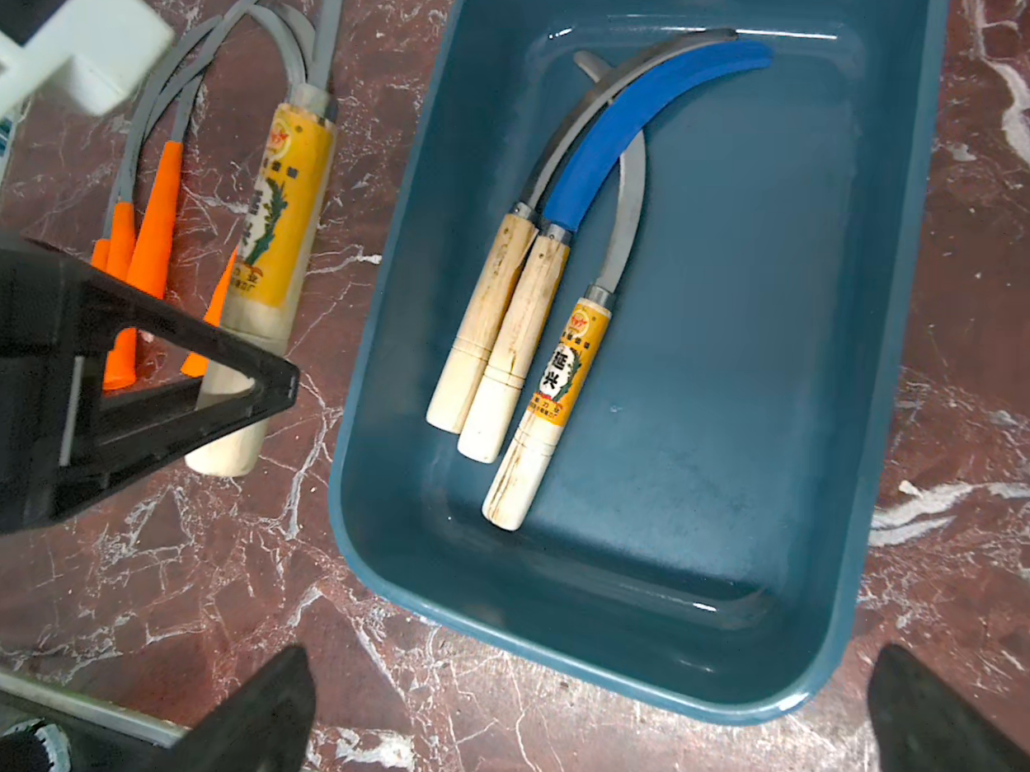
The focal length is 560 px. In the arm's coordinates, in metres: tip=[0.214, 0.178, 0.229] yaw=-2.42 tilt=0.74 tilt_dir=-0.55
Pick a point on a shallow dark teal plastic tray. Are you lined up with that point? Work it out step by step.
Shallow dark teal plastic tray: pixel (674, 578)
Going straight down, the gripper lands at: (694, 558)
Gap right in the image ≈ -0.011 m
Gap up in the image ≈ -0.009 m
Image right, in the arm's axes = (cos(yaw), sin(yaw)) = (cos(-2.42), sin(-2.42)) = (-0.751, -0.661)
Image up, in the arm's axes = (-sin(yaw), cos(yaw)) = (0.661, -0.751)
Move = gap right · image right + gap up · image up = -0.011 · (-0.751, -0.661) + (-0.009) · (0.661, -0.751) = (0.002, 0.014) m
Goal = tip + move = (0.214, 0.178) + (0.002, 0.014) = (0.216, 0.192) m
Length of the move = √(0.002² + 0.014²) = 0.014 m
Lined up (within 0.02 m)? 0.014 < 0.02, so yes
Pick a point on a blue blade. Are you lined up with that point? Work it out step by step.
Blue blade: pixel (707, 63)
Going straight down, the gripper lands at: (694, 558)
Gap right in the image ≈ 0.020 m
Gap up in the image ≈ 0.266 m
Image right, in the arm's axes = (cos(yaw), sin(yaw)) = (cos(-2.42), sin(-2.42)) = (-0.751, -0.661)
Image up, in the arm's axes = (-sin(yaw), cos(yaw)) = (0.661, -0.751)
Move = gap right · image right + gap up · image up = 0.020 · (-0.751, -0.661) + 0.266 · (0.661, -0.751) = (0.161, -0.213) m
Goal = tip + move = (0.214, 0.178) + (0.161, -0.213) = (0.375, -0.035) m
Length of the move = √(0.161² + (-0.213)²) = 0.267 m
Lined up (within 0.02 m)? 0.267 ≥ 0.02, so no
